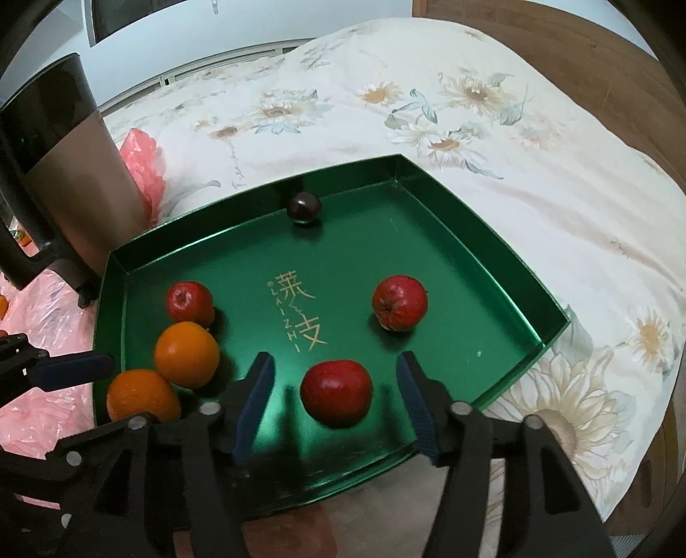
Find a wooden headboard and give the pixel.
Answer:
(558, 47)

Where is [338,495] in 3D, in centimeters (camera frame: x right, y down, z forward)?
(0.1, 10.8, 10.6)

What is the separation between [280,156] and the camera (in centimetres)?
27.8

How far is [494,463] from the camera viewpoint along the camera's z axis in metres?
0.106

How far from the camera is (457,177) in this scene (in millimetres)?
254

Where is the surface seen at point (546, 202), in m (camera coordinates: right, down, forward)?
(0.250, -0.100, 0.226)

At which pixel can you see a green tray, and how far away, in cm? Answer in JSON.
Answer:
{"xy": [472, 266], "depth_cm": 19.2}

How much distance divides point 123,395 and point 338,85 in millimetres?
605

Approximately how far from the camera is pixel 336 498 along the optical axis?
4.12 inches

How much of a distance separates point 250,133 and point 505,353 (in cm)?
40.1

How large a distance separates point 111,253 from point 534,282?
13.48 inches

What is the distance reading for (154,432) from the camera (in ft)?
0.202

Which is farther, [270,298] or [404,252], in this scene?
[404,252]

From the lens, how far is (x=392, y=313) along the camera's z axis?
0.142m

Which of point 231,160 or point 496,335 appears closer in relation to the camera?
point 496,335

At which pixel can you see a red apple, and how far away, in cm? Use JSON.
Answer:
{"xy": [337, 394], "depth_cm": 11.0}

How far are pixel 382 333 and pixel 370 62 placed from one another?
0.601 m

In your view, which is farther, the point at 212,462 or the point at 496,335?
the point at 496,335

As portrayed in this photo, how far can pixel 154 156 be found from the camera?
0.297 metres

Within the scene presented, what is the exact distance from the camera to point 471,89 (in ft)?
1.122
